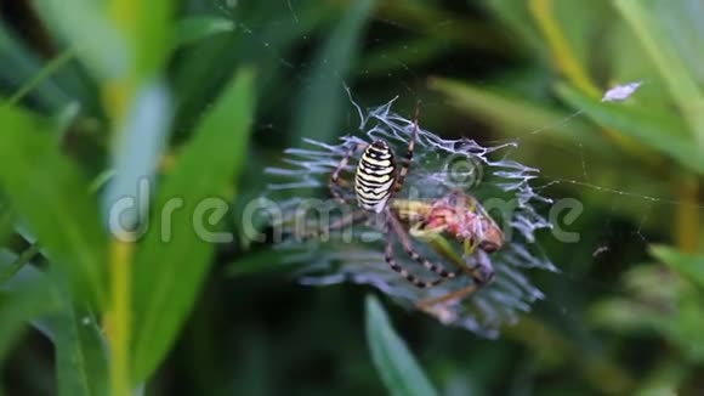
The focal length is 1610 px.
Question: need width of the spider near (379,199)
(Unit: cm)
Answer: 1.7 cm

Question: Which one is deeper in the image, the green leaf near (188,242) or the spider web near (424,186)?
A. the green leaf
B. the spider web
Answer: B

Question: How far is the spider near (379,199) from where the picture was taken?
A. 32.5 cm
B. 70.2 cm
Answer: A

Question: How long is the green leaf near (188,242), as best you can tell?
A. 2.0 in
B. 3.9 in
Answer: A

